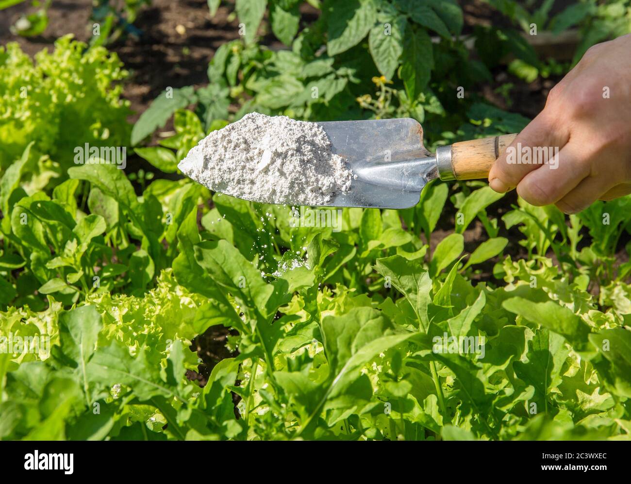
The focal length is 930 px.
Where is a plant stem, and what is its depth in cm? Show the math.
Pixel: (439, 391)
Endpoints: (431, 361), (448, 421)
Apparent size = √((448 − 431)² + (421 − 361)²) = 62 px
Actual size ≈ 3.6 cm
Depth = focal length × actual size / apparent size = 930 × 3.6 / 62 = 54.0 cm
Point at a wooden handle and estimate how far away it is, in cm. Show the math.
Pixel: (477, 156)
Endpoints: (453, 169), (516, 134)
Apparent size = √((516 − 453)² + (169 − 134)²) = 72 px
Actual size ≈ 4.4 cm
Depth = focal length × actual size / apparent size = 930 × 4.4 / 72 = 56.8 cm
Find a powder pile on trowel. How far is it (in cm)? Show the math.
Pixel: (269, 162)
Endpoints: (187, 155), (352, 173)
Apparent size = √((352 − 187)² + (173 − 155)²) = 166 px
Actual size ≈ 10.7 cm
Depth = focal length × actual size / apparent size = 930 × 10.7 / 166 = 59.9 cm
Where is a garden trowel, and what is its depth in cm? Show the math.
Pixel: (403, 160)
Endpoints: (333, 152), (505, 148)
Apparent size = √((505 − 333)² + (152 − 148)²) = 172 px
Actual size ≈ 11.1 cm
Depth = focal length × actual size / apparent size = 930 × 11.1 / 172 = 60.0 cm
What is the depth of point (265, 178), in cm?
59.3
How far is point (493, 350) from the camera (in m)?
0.536
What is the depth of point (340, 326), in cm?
49.6
